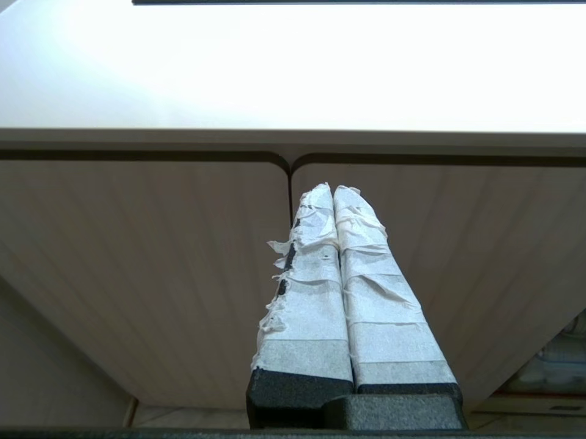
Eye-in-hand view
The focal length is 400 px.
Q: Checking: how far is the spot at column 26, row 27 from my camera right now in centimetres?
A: It's 49.9cm away.
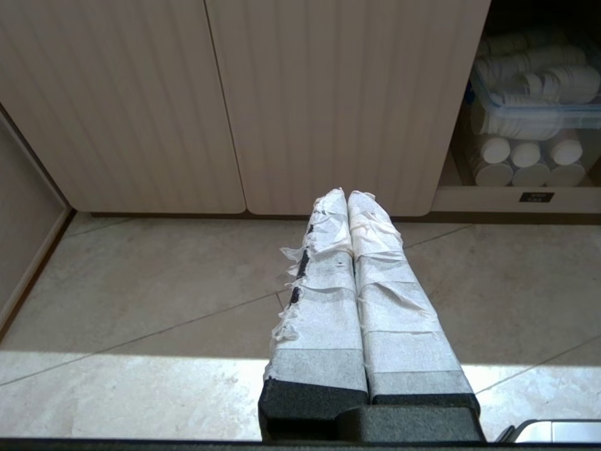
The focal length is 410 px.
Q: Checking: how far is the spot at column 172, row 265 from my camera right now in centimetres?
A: It's 93.1cm away.
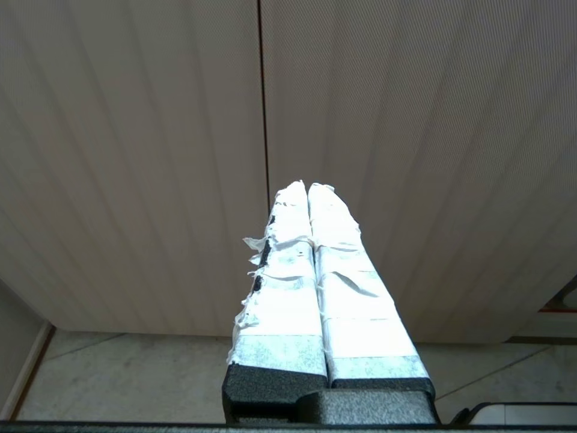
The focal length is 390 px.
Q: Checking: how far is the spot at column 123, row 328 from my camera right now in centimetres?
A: It's 71.5cm away.
